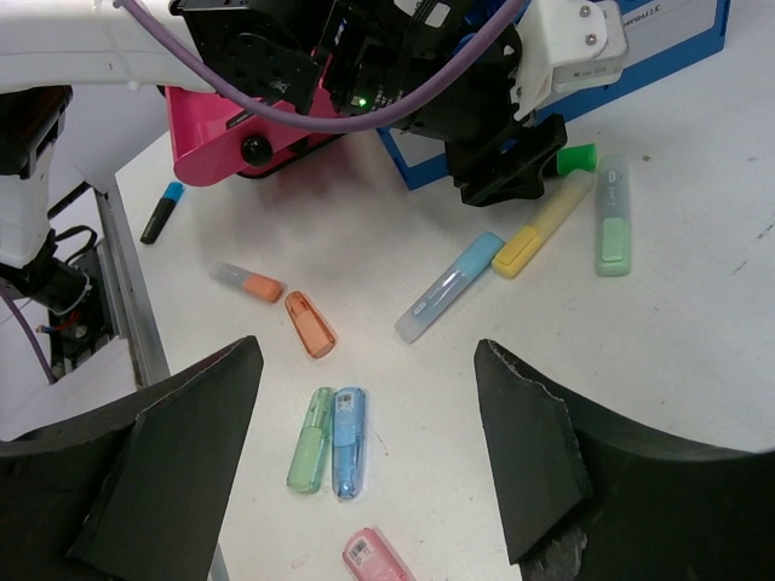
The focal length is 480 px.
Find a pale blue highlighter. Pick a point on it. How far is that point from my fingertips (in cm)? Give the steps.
Where the fingertips would meet: at (367, 350), depth ~ 14.9 cm
Pale blue highlighter: at (351, 398), depth ~ 38.4 cm
Forward = object depth - fingertip depth = 38.4 - 14.9 = 23.5 cm
Right of the fingertips ~ -2.3 cm
Down from the fingertips ~ 6.5 cm
Distance = sqrt(forward**2 + right**2 + down**2) = sqrt(23.5**2 + (-2.3)**2 + 6.5**2) = 24.5 cm
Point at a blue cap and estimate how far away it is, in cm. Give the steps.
Location: (477, 257)
Edges: (463, 272), (497, 236)
Span in the image = sqrt((497 - 463)**2 + (272 - 236)**2) = 50 px
Physical span ~ 4.3 cm
Depth = focal length * physical span / span in the image = 480 * 4.3 / 50 = 41.3 cm
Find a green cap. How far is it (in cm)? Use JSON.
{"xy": [572, 157], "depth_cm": 41.9}
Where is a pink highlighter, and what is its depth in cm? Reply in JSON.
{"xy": [367, 556], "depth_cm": 31.4}
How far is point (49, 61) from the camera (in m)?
0.306
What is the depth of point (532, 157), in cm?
33.2
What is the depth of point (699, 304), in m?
0.325
